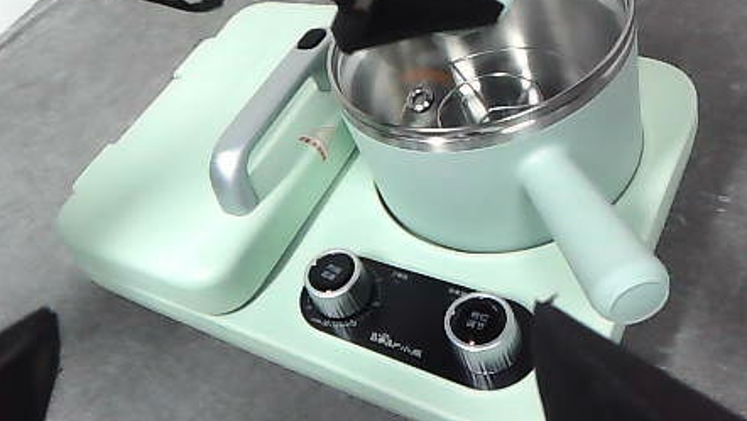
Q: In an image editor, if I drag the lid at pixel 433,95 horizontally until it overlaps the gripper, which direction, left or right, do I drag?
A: Left.
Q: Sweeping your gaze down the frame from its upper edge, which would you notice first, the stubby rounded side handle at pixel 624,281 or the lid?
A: The lid.
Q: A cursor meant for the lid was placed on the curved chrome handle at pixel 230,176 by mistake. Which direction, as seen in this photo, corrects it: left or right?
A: Right.
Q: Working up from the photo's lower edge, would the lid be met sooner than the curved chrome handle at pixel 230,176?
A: No.
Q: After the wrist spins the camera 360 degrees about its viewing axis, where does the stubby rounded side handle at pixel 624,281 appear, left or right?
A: Right.
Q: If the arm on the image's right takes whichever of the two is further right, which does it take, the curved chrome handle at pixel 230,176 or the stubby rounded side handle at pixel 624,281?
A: The stubby rounded side handle.
